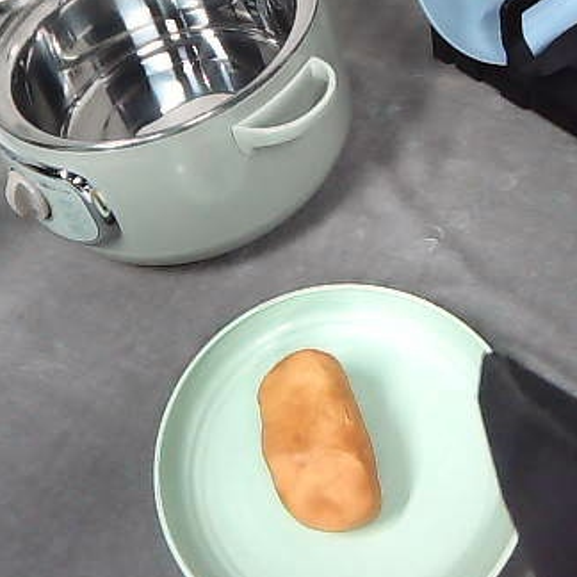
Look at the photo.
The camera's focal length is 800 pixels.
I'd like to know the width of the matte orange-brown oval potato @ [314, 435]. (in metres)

approx. 0.053 metres

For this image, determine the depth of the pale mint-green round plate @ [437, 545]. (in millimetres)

approx. 401 millimetres

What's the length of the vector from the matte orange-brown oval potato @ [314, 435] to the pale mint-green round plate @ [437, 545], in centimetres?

approx. 8.0 centimetres

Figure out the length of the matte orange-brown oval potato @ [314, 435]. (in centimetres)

approx. 9.0 centimetres

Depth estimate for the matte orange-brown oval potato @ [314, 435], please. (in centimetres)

approx. 40.4 centimetres

